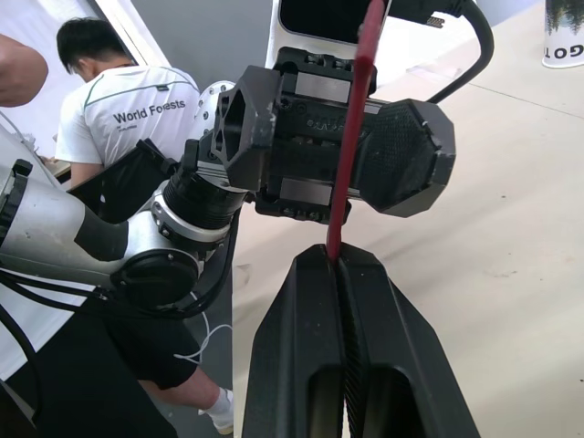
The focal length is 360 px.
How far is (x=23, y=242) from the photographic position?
0.797 ft

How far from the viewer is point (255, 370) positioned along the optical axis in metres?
0.063

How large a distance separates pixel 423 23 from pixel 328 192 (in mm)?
89

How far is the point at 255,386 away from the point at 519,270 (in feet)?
0.853

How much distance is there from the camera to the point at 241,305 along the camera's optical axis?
1.218 ft

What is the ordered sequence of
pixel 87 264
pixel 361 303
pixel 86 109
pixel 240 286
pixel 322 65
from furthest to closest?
1. pixel 86 109
2. pixel 240 286
3. pixel 87 264
4. pixel 322 65
5. pixel 361 303

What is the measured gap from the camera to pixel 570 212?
0.273 meters

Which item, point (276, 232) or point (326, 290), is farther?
point (276, 232)

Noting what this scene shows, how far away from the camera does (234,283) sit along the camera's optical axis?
404 mm

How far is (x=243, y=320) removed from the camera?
354 millimetres

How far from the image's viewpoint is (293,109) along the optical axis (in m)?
0.118

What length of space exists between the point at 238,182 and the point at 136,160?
89.0 centimetres

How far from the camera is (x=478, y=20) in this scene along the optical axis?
145 millimetres

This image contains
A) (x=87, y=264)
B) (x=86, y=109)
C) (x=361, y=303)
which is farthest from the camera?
(x=86, y=109)

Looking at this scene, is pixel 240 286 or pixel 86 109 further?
pixel 86 109

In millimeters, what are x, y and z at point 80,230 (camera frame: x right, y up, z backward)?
(-156, -9, -265)

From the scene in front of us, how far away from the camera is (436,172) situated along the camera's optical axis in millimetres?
74

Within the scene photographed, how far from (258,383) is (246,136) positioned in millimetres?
53

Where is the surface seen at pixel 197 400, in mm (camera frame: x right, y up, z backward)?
(-246, -476, -940)

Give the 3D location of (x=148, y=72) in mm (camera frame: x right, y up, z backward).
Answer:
(-418, 427, -1042)

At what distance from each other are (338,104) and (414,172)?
4.5cm

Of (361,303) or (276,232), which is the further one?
(276,232)

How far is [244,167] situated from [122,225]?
0.816 ft
